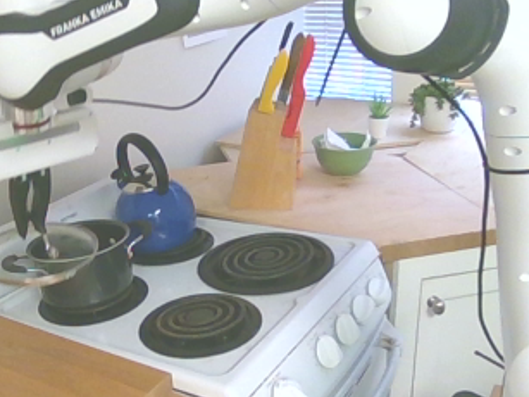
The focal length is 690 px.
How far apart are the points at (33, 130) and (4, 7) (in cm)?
15.1
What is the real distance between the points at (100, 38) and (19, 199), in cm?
32.2
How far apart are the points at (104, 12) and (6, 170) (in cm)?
30.1
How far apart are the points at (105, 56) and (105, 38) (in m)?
0.017
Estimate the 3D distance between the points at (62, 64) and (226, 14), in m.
0.165
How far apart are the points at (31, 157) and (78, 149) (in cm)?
7.0
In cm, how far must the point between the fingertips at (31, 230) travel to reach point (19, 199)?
6.2
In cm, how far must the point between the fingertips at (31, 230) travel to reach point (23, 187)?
7.5
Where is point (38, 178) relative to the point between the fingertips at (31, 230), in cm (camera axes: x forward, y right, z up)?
-4.0, 1.8, 6.8
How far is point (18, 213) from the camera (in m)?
0.925
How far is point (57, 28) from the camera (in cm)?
65.4
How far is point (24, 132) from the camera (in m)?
0.847
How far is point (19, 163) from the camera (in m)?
0.872
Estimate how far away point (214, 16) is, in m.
0.633
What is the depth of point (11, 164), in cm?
86.5
